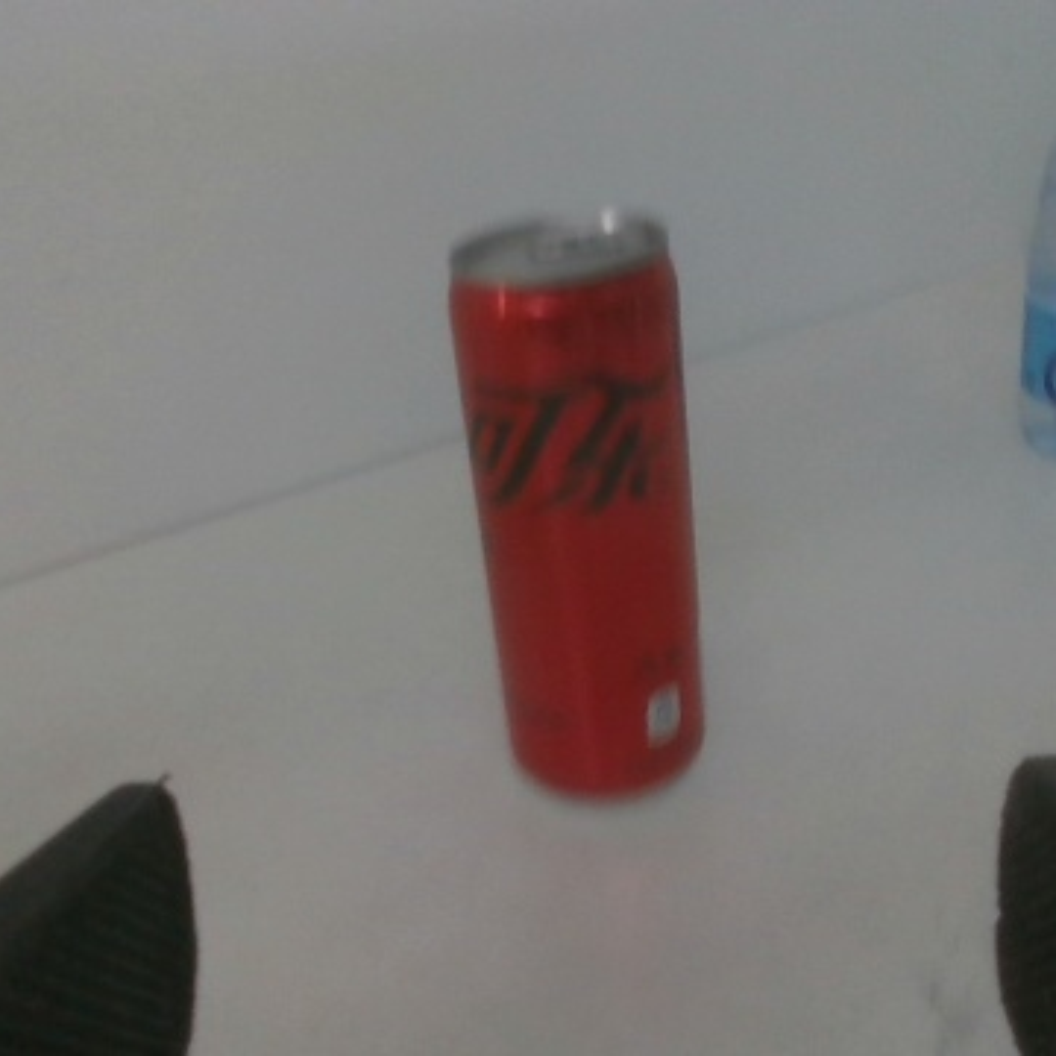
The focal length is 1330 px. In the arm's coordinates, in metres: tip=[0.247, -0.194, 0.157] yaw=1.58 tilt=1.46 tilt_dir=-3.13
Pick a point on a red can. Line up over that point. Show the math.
Red can: pixel (564, 288)
Going straight down, the gripper lands: below the image
Offset right in the image ≈ 0.001 m
Offset up in the image ≈ 0.185 m
Image right, in the arm's axes = (cos(yaw), sin(yaw)) = (cos(1.58), sin(1.58)) = (-0.009, 1.000)
Image up, in the arm's axes = (-sin(yaw), cos(yaw)) = (-1.000, -0.009)
Move = offset right × image right + offset up × image up = 0.001 × (-0.009, 1.000) + 0.185 × (-1.000, -0.009) = (-0.185, -0.001) m
Goal = tip + move = (0.247, -0.194) + (-0.185, -0.001) = (0.062, -0.195) m
Length of the move = √((-0.185)² + (-0.001)²) = 0.185 m
Lined up before the move (within 0.02 m)? 0.185 ≥ 0.02, so no
